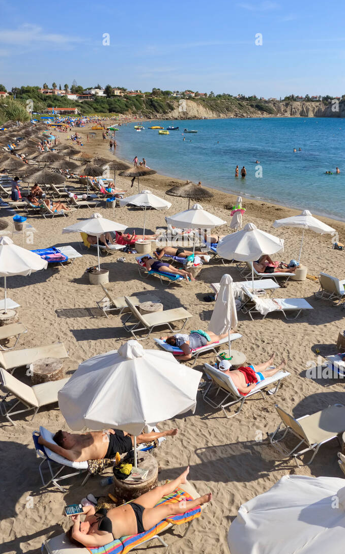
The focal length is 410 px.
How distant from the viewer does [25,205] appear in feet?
63.0

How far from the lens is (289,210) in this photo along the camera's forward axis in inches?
869

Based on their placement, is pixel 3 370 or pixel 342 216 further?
pixel 342 216

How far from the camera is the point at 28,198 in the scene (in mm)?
18338

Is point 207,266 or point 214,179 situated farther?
point 214,179

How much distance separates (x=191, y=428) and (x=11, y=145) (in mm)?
33370

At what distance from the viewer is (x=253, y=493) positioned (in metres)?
4.86

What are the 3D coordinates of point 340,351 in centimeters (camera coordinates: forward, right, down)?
(774, 320, 141)

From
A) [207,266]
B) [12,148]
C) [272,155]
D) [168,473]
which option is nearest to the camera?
[168,473]

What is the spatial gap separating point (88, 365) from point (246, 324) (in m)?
4.91

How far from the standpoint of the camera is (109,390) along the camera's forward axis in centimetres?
411

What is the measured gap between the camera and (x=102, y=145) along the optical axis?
50763 mm

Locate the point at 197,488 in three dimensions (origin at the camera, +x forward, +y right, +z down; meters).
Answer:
(4.91, 0.29, 2.50)

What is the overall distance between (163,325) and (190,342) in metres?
1.48

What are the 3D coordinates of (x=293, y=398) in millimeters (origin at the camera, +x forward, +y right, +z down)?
(6591, 1955, 1944)

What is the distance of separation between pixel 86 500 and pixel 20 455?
4.65 feet

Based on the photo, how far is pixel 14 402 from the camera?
20.5 ft

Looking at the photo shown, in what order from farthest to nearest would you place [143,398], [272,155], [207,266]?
1. [272,155]
2. [207,266]
3. [143,398]

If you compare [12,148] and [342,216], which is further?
[12,148]

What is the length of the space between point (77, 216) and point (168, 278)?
26.7 ft

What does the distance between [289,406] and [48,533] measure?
12.4 feet

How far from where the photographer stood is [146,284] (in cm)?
1077

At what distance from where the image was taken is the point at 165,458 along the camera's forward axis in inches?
211
